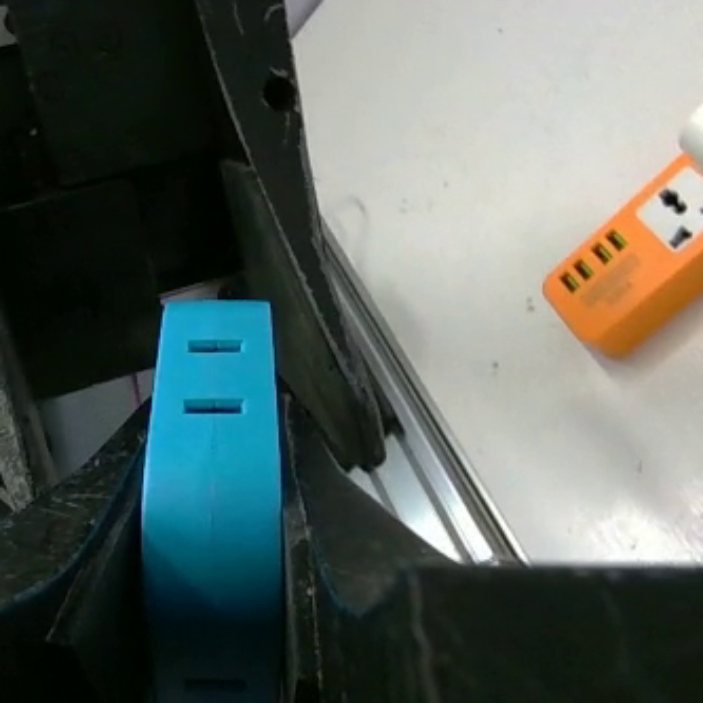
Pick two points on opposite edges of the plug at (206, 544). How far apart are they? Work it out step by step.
True size: about 1.6 cm
Edges: (142, 544), (283, 544)
Size in the image = 283 - 142 = 141 px
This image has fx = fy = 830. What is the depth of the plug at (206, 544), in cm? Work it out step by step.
Distance = focal length * true size / size in the image = 830 * 1.6 / 141 = 9.4 cm
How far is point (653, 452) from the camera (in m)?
0.406
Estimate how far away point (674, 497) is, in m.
0.393
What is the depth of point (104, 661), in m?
0.083
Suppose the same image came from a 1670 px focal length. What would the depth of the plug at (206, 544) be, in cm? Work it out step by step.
Distance = focal length * true size / size in the image = 1670 * 1.6 / 141 = 19.0 cm
